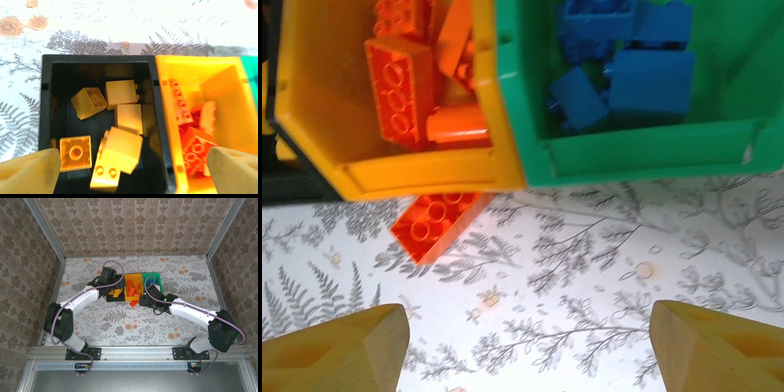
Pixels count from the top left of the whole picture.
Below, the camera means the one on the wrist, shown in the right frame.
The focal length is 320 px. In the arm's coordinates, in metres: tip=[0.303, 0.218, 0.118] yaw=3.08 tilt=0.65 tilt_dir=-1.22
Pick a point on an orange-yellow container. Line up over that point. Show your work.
Orange-yellow container: pixel (425, 175)
Going straight down, the gripper lands at: (577, 279)
Error right in the image: about -0.078 m
Error up in the image: about 0.060 m
Image right, in the arm's axes = (cos(yaw), sin(yaw)) = (cos(3.08), sin(3.08)) = (-0.998, 0.062)
Image up, in the arm's axes = (-sin(yaw), cos(yaw)) = (-0.062, -0.998)
Move = error right * image right + error up * image up = -0.078 * (-0.998, 0.062) + 0.060 * (-0.062, -0.998) = (0.074, -0.065) m
New position = tip + move = (0.303, 0.218) + (0.074, -0.065) = (0.377, 0.153) m
Length of the move = sqrt(0.074^2 + (-0.065)^2) = 0.098 m
Lined up to begin with (within 0.02 m)? 0.098 >= 0.02, so no
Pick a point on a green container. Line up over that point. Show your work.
Green container: pixel (645, 151)
Going straight down, the gripper lands at: (577, 279)
Error right in the image: about 0.040 m
Error up in the image: about 0.064 m
Image right, in the arm's axes = (cos(yaw), sin(yaw)) = (cos(3.08), sin(3.08)) = (-0.998, 0.062)
Image up, in the arm's axes = (-sin(yaw), cos(yaw)) = (-0.062, -0.998)
Move = error right * image right + error up * image up = 0.040 * (-0.998, 0.062) + 0.064 * (-0.062, -0.998) = (-0.044, -0.061) m
New position = tip + move = (0.303, 0.218) + (-0.044, -0.061) = (0.259, 0.157) m
Length of the move = sqrt((-0.044)^2 + (-0.061)^2) = 0.075 m
Lined up to begin with (within 0.02 m)? 0.075 >= 0.02, so no
